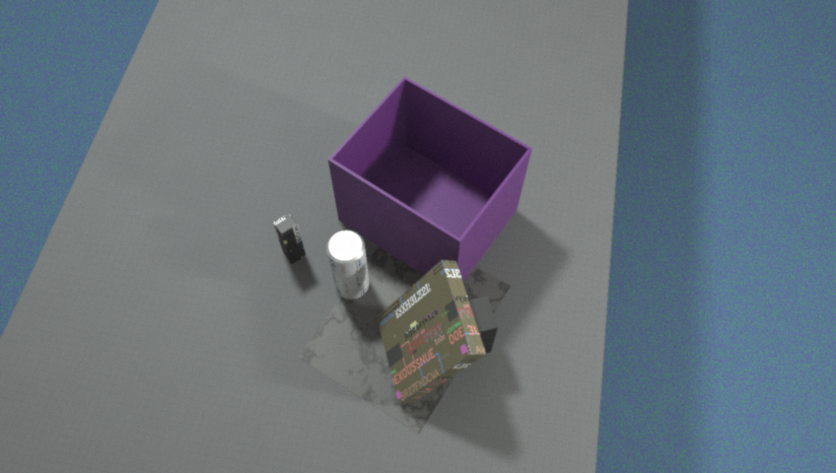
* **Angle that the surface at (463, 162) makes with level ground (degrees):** 90
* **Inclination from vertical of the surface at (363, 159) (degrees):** 0
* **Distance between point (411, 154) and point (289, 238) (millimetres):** 281
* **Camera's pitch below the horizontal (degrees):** 62
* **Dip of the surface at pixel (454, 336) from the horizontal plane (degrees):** 56
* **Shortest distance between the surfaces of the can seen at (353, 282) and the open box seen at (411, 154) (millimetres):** 51
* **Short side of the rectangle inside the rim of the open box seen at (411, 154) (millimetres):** 177
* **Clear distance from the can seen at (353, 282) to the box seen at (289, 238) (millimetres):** 63
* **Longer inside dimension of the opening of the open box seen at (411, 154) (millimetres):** 218
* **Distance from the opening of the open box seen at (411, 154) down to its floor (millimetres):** 174
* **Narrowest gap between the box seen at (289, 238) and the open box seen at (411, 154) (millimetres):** 76
